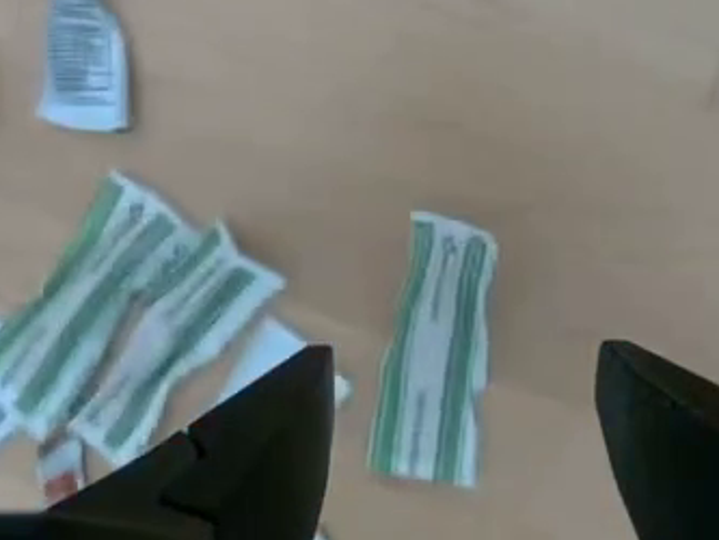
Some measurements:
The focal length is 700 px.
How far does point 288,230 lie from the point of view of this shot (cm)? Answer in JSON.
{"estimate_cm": 20.6}

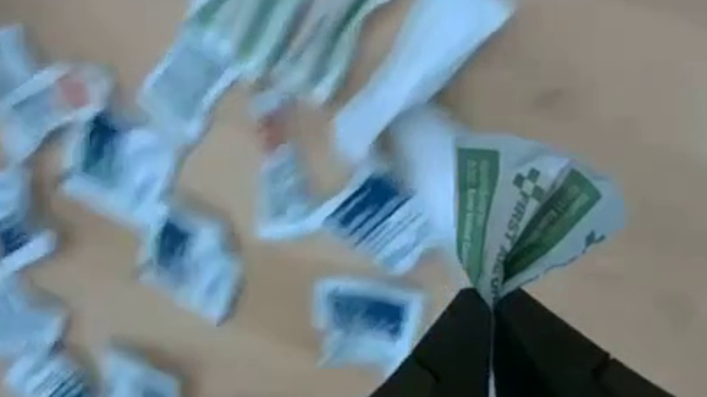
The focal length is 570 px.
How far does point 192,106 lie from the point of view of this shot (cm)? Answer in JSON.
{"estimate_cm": 24.9}

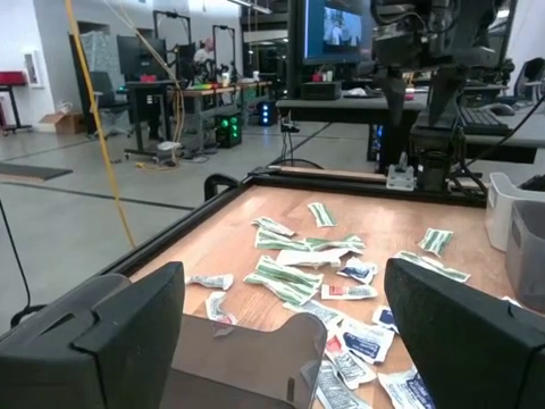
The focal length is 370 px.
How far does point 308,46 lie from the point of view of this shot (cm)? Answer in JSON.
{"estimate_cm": 111.5}

